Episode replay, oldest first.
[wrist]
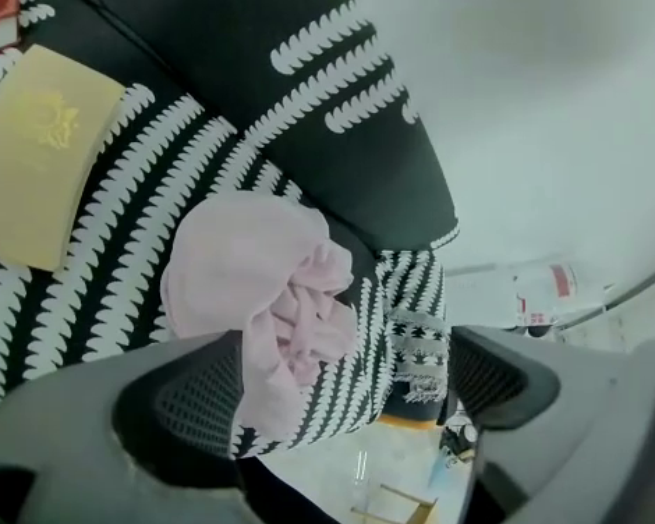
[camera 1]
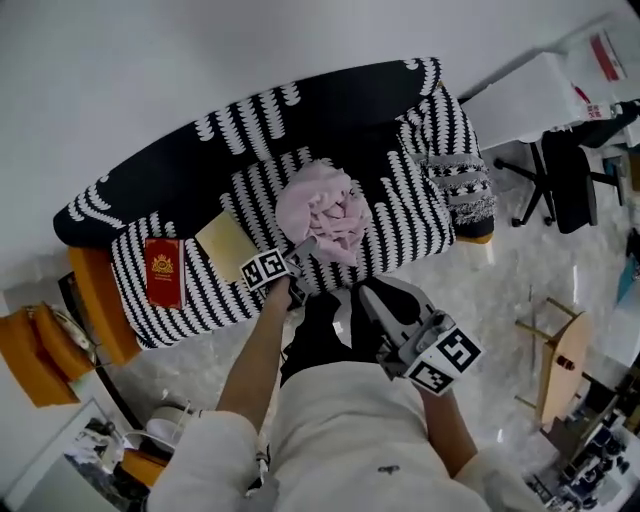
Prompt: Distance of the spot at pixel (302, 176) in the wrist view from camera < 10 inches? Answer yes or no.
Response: No.

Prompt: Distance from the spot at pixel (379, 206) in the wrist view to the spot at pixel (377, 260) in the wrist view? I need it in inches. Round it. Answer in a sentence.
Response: Measured in 3D, the distance from the spot at pixel (377, 260) in the wrist view to the spot at pixel (379, 206) in the wrist view is 10 inches.

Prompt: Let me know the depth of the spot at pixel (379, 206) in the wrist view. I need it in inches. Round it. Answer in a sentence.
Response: Along the camera's viewing axis, the spot at pixel (379, 206) in the wrist view is 21 inches out.

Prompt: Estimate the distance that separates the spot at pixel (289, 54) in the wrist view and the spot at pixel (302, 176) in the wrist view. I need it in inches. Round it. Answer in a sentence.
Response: The spot at pixel (302, 176) in the wrist view lies at a distance from the spot at pixel (289, 54) in the wrist view of about 10 inches.

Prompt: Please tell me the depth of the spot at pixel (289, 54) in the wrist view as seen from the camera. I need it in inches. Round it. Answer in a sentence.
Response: The camera's distance to the spot at pixel (289, 54) in the wrist view comes out to 9 inches.

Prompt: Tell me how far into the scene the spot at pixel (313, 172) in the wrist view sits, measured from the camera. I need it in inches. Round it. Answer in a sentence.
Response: Seen from the camera, the spot at pixel (313, 172) in the wrist view lies at a depth of 17 inches.

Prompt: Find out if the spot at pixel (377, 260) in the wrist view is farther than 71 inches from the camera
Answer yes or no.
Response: No.

